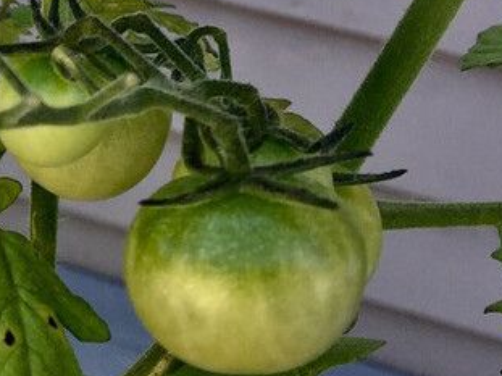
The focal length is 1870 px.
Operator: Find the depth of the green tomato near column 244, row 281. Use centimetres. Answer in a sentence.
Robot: Looking through the camera, the green tomato near column 244, row 281 is about 39.0 centimetres away.
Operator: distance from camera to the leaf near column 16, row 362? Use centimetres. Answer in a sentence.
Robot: The photo places the leaf near column 16, row 362 at a depth of 45.6 centimetres.
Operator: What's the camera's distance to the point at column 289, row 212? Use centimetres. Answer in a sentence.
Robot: Along the camera's viewing axis, the point at column 289, row 212 is 39.4 centimetres out.
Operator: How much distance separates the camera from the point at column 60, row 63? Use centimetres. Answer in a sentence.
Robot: The photo places the point at column 60, row 63 at a depth of 40.1 centimetres.
